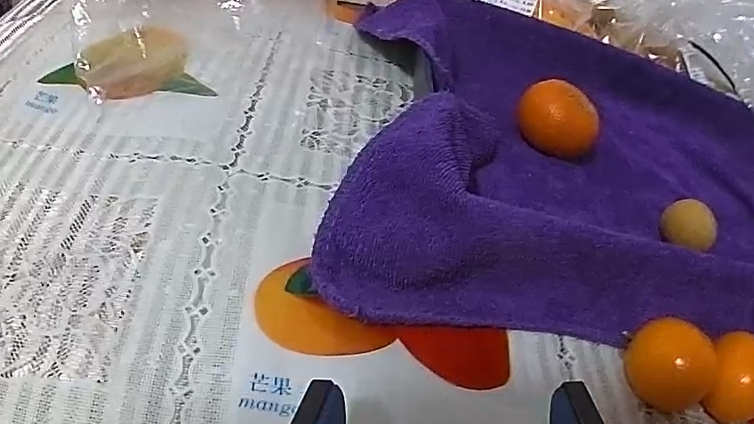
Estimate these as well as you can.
The width of the smaller orange at <557, 117> is 4.2 centimetres.
The scene depth at the smaller orange at <557, 117> is 25.0 centimetres.
The distance between the lens and the purple towel is 16.5 centimetres.
